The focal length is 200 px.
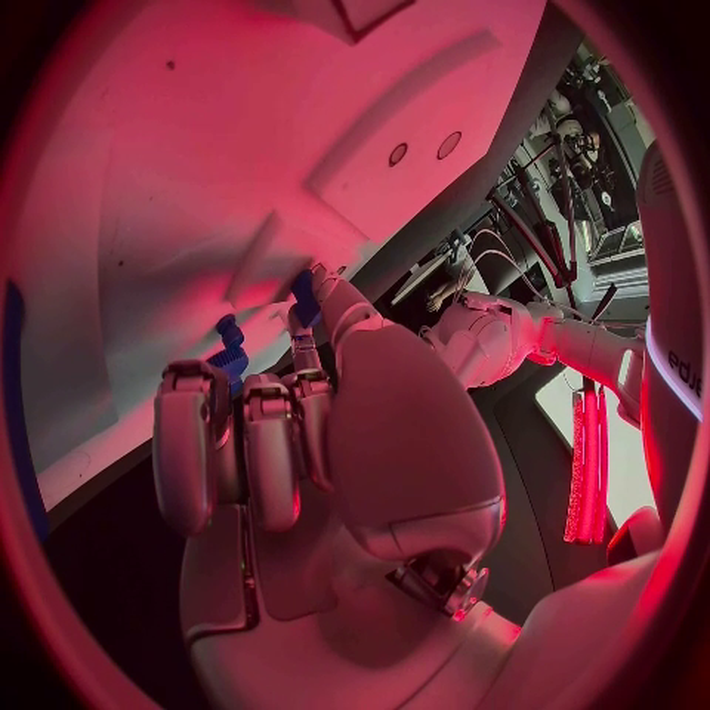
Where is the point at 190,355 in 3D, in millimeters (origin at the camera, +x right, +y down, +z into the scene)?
(-105, 0, 106)

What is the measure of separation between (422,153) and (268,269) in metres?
0.102

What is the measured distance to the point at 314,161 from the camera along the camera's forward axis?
0.066 metres

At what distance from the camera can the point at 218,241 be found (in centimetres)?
6.4

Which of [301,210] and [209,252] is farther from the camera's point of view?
[301,210]

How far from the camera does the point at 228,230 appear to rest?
0.064m

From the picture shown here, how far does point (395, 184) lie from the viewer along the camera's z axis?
104 mm

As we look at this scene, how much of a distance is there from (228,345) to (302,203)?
8.0 centimetres

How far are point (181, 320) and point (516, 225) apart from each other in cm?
72.8

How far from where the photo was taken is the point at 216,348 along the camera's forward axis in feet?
0.422

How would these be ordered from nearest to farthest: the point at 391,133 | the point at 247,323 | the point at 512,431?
the point at 391,133, the point at 247,323, the point at 512,431

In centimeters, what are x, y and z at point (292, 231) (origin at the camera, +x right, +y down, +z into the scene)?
(-2.7, -4.6, 8.3)

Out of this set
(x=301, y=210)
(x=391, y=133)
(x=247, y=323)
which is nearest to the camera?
(x=391, y=133)

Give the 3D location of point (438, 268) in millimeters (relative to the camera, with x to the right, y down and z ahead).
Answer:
(717, -560, 1457)

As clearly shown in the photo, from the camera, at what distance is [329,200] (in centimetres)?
8.2

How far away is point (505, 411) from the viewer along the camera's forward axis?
201.8 centimetres

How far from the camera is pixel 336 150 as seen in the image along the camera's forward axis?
66 millimetres

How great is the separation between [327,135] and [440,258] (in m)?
1.619

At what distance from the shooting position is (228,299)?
9.6cm

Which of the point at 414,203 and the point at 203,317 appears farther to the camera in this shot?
the point at 414,203

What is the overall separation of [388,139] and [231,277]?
3.58 inches

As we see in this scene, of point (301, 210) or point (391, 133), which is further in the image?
point (301, 210)
